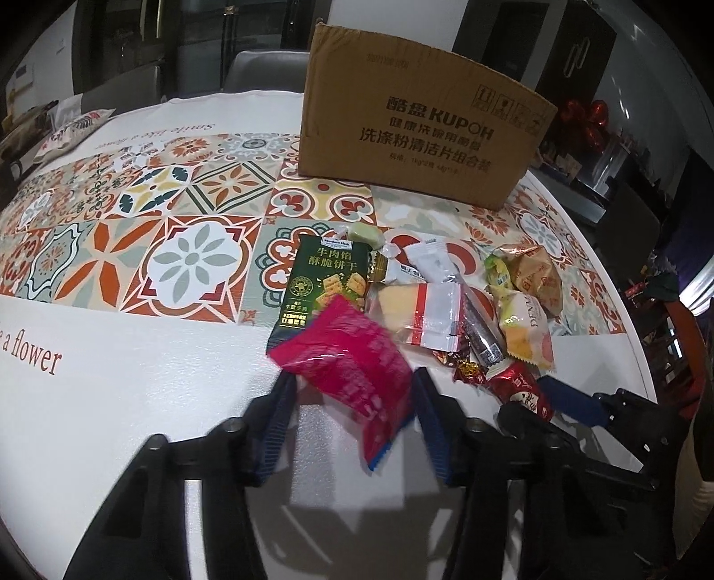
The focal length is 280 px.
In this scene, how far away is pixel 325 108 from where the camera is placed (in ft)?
0.597

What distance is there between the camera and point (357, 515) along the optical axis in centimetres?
10.2

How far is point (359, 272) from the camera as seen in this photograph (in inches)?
6.62

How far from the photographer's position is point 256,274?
168mm

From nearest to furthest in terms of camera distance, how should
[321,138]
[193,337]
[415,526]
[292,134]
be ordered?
[415,526] → [193,337] → [321,138] → [292,134]

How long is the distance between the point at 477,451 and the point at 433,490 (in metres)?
0.073

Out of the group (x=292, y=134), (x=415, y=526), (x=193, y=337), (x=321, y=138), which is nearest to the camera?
(x=415, y=526)

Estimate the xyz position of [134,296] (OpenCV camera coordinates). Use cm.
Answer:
(-14.7, -0.5, 14.1)

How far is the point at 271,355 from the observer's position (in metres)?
0.110

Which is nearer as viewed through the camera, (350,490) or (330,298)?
(350,490)

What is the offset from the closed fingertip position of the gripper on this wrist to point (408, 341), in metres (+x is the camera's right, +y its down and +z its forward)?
(0.030, -0.014, 0.015)

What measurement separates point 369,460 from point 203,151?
0.348 m

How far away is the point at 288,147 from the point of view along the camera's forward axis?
0.281m

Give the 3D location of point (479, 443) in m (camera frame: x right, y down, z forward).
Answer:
(0.036, 0.041, 0.066)

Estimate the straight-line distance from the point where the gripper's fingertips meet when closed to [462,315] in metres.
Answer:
0.070

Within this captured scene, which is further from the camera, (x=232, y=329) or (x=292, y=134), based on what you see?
(x=292, y=134)

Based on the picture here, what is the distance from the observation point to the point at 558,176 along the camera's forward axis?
1.691m

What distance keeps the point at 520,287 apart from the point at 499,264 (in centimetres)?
2.8

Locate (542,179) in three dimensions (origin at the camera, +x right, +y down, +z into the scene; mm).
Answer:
(1596, -1046, 1735)

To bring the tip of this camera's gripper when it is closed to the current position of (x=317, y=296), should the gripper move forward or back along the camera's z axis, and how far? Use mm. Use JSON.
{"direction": "forward", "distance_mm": 23}

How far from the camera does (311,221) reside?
20.7 cm

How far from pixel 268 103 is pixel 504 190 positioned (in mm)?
440

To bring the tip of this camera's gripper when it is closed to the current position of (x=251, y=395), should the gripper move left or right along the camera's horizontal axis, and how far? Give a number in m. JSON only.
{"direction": "left", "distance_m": 0.051}

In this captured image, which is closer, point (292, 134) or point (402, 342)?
point (402, 342)

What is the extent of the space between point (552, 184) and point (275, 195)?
8.330ft

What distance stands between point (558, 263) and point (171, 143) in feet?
1.712

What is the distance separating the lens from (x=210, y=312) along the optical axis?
147 millimetres
